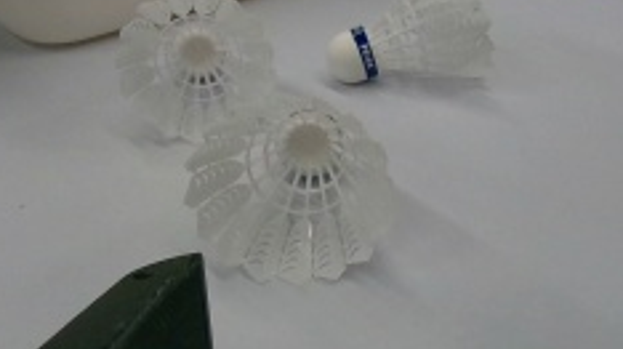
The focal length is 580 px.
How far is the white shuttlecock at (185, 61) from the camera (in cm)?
24.9
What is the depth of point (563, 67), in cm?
32.6
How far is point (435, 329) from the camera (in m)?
0.180
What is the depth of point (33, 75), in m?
0.297
